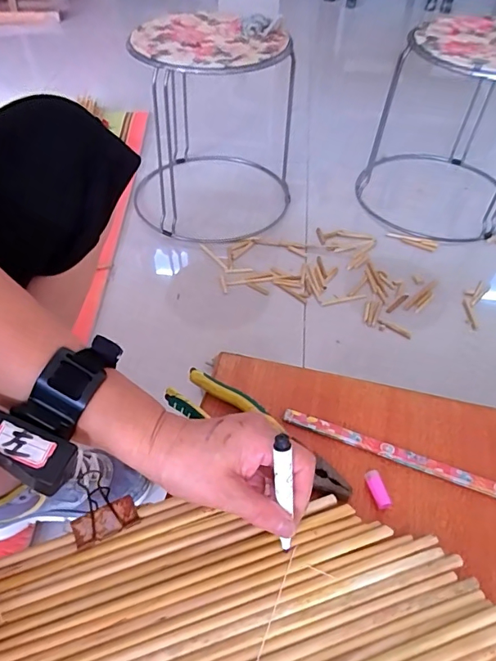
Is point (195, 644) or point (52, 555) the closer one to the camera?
point (195, 644)

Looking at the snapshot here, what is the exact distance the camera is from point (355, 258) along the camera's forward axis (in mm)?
994

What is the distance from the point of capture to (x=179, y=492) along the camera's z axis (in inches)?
11.78

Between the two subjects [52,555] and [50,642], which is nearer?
[50,642]

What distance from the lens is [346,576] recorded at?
32.3 cm

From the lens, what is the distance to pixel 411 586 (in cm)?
32.0

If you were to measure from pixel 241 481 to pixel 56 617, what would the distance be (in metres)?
0.16

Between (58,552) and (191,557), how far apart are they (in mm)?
102

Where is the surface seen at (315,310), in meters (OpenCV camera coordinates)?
(0.125, -0.028, 0.877)

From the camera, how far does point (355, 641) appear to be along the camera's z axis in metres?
0.29

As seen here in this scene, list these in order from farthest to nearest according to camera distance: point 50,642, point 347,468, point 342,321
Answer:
point 342,321 → point 347,468 → point 50,642

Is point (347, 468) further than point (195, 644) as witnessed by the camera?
Yes

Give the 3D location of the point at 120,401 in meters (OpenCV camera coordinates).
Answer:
(-0.087, 0.051, 0.308)

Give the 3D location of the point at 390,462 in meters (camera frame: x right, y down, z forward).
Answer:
(0.128, 0.124, 0.408)

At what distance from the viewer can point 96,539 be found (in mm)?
336

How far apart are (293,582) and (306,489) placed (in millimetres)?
74

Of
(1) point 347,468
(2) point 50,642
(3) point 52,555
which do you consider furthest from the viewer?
(1) point 347,468

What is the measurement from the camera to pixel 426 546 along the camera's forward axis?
13.44 inches

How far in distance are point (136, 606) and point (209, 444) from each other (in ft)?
0.43

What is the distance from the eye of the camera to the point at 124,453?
0.30m

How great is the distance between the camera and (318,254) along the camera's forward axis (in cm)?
100.5

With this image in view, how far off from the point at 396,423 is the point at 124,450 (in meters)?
0.27

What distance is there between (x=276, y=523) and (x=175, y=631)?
0.10 m
